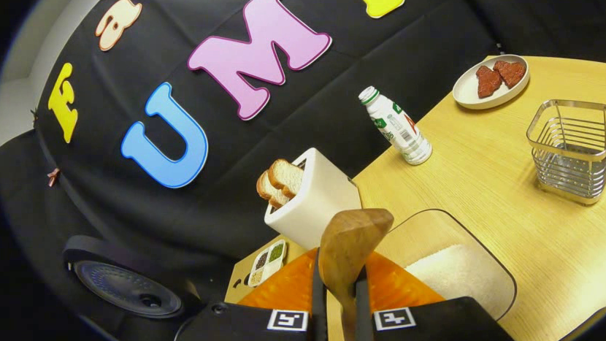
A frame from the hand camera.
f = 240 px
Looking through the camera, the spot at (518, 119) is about 275 millimetres away.
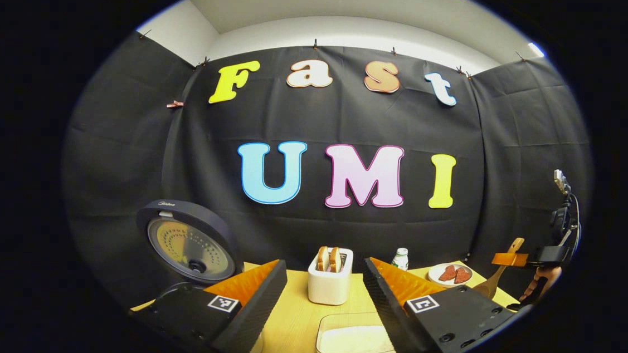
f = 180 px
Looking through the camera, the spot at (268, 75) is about 831 millimetres away.
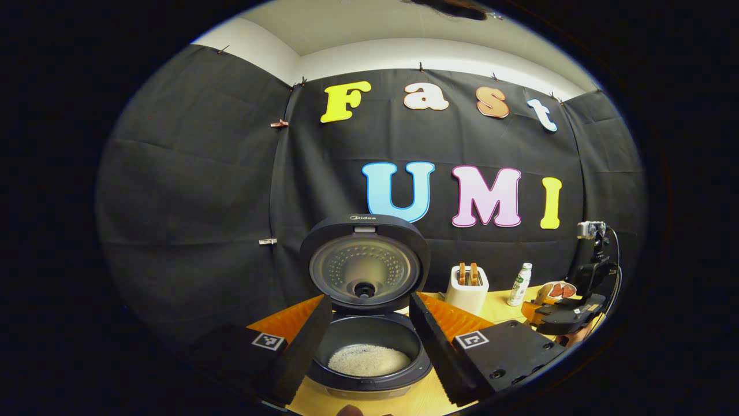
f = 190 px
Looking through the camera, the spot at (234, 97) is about 554 millimetres away.
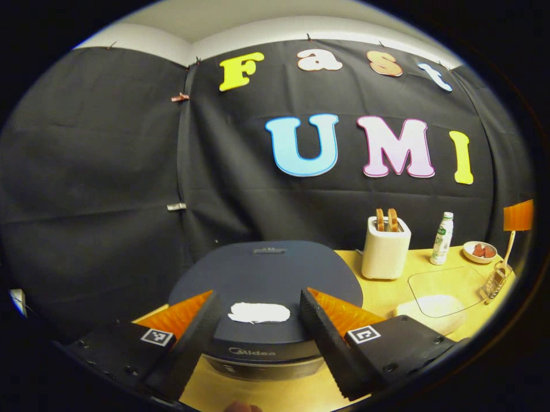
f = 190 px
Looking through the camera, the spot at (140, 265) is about 628 millimetres away.
